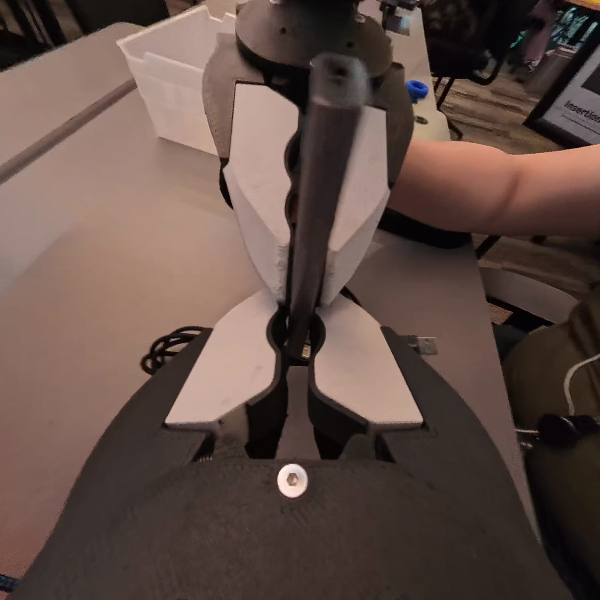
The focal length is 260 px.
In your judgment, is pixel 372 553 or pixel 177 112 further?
pixel 177 112

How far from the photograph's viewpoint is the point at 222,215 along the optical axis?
320 millimetres

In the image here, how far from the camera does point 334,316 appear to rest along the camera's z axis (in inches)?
3.94

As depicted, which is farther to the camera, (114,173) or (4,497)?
(114,173)

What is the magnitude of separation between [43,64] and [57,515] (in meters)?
0.66

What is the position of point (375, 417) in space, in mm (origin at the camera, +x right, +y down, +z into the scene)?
(19, 29, 65)

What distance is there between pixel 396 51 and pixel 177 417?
124.9 centimetres

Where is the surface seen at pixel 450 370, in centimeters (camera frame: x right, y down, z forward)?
(15.0, 7.1, 25.8)

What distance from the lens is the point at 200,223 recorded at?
30.8 cm

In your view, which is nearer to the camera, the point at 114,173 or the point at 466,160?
the point at 466,160

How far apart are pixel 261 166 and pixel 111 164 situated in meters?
0.35

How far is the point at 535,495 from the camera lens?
0.32 m

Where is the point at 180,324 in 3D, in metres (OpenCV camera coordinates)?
(-0.112, 0.022, 0.239)

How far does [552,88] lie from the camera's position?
1.812ft

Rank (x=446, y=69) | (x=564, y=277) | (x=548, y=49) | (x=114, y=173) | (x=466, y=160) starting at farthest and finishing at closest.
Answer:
(x=548, y=49) > (x=446, y=69) > (x=564, y=277) > (x=114, y=173) > (x=466, y=160)

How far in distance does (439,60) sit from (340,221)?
2.18 m

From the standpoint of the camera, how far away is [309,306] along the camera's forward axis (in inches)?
3.64

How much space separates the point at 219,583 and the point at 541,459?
423 mm

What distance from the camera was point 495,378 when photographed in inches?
10.29

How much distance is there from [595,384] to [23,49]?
9.683ft

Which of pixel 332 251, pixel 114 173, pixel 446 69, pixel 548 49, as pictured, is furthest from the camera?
pixel 548 49

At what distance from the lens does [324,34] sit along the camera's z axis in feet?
0.39

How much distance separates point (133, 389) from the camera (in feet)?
0.68
